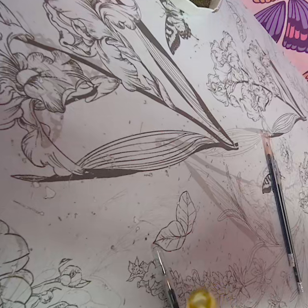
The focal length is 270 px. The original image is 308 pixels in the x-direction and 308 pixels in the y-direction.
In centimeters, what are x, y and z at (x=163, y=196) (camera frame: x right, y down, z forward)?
(1.1, 3.9, 26.4)

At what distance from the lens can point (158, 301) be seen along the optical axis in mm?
230

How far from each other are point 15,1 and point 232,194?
0.272 meters

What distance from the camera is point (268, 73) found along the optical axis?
50.2 cm

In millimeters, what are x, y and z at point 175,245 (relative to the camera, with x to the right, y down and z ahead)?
(22, 82, 258)

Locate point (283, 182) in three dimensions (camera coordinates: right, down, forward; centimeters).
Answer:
(22.5, 4.5, 44.1)

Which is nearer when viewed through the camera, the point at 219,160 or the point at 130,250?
the point at 130,250

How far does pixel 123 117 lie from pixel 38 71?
0.234ft

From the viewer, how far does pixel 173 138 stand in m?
0.293

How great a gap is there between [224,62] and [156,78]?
15.4cm

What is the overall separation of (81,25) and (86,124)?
0.084 metres

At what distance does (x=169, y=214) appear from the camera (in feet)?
0.864

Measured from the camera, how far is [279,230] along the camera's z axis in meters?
0.395

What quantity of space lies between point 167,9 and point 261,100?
0.219 m

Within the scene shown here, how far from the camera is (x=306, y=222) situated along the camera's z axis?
467 mm

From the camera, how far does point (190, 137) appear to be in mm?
312

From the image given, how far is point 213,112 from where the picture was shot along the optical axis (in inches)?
13.84

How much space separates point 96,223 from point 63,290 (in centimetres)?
4.7

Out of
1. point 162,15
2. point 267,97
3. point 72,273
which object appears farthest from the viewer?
point 267,97

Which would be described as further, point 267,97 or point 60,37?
point 267,97

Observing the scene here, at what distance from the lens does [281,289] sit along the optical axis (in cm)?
36.0

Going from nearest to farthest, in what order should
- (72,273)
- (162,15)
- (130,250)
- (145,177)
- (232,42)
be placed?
(72,273) → (130,250) → (145,177) → (162,15) → (232,42)

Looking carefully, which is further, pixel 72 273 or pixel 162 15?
pixel 162 15
